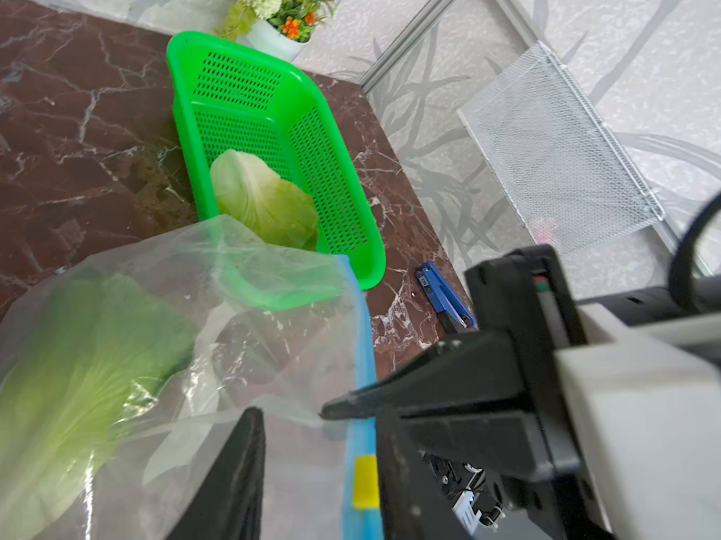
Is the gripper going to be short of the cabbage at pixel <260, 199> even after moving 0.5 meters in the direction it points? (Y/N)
N
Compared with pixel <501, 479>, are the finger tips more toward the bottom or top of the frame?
top
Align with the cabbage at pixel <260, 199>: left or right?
left
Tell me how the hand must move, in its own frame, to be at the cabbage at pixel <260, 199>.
left: 0.074 meters, then down: 0.079 meters, then forward: 0.326 meters
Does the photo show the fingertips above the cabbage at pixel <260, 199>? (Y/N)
N
